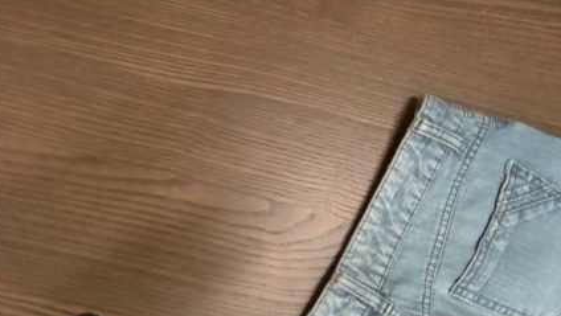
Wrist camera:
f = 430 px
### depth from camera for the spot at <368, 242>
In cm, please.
37.7

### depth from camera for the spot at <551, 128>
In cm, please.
41.3

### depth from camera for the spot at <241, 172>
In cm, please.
37.1

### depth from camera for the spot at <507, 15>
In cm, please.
42.2

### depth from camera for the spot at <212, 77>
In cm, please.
37.9

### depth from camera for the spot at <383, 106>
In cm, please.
39.5

